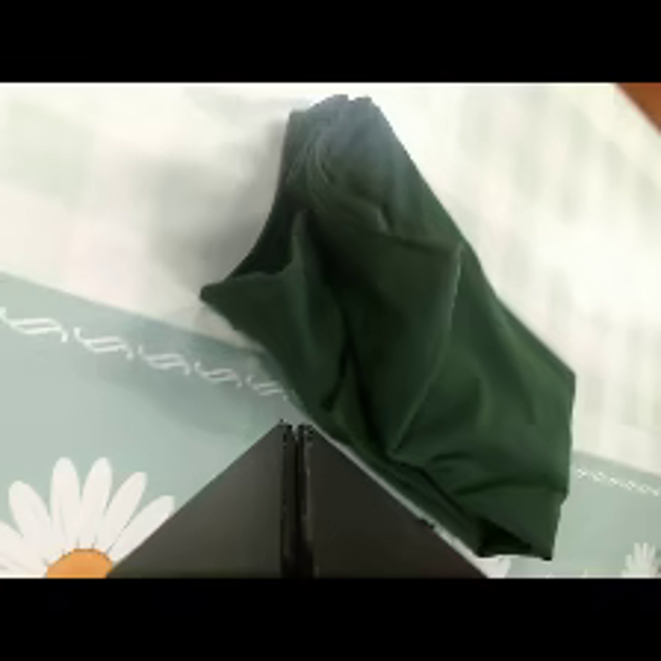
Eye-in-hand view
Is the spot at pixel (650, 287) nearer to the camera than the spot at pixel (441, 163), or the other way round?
the spot at pixel (441, 163)
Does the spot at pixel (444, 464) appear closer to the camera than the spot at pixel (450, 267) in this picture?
no
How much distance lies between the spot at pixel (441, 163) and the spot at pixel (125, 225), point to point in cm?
26.9 cm
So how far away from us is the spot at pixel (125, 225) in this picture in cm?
35.2 cm
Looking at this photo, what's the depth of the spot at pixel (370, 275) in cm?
37.0 cm
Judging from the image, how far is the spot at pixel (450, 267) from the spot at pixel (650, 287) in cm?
50.2 cm
